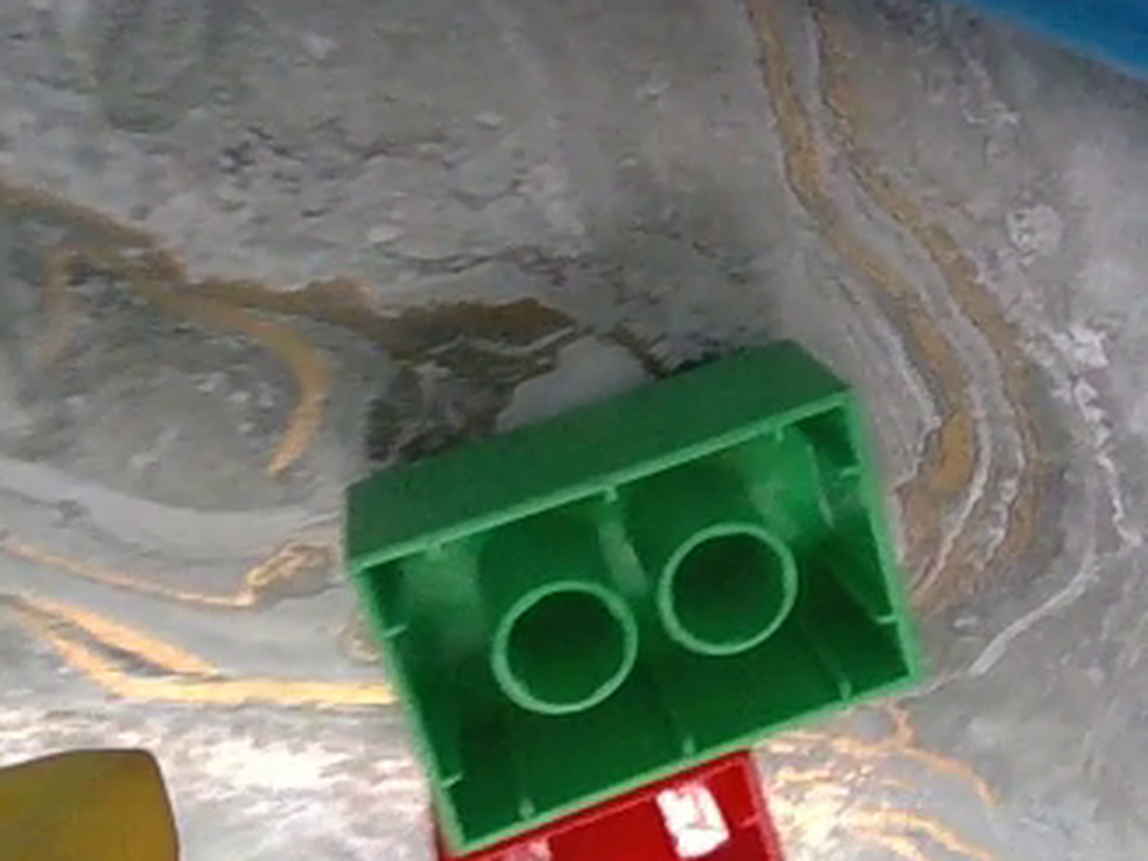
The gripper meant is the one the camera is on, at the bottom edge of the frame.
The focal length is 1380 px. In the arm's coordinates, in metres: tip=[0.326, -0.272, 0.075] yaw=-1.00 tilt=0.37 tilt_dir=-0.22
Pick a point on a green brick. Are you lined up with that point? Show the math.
Green brick: pixel (631, 638)
Spot straight below the gripper: (597, 614)
Error right in the image ≈ 0.003 m
Error up in the image ≈ -0.002 m
Image right, in the arm's axes = (cos(yaw), sin(yaw)) = (cos(-1.00), sin(-1.00)) = (0.540, -0.841)
Image up, in the arm's axes = (-sin(yaw), cos(yaw)) = (0.841, 0.540)
Move = error right × image right + error up × image up = 0.003 × (0.540, -0.841) + (-0.002) × (0.841, 0.540) = (0.000, -0.004) m
Goal = tip + move = (0.326, -0.272) + (0.000, -0.004) = (0.326, -0.276) m
Length of the move = √(0.000² + (-0.004)²) = 0.004 m
Lined up (within 0.02 m)? 0.004 < 0.02, so yes
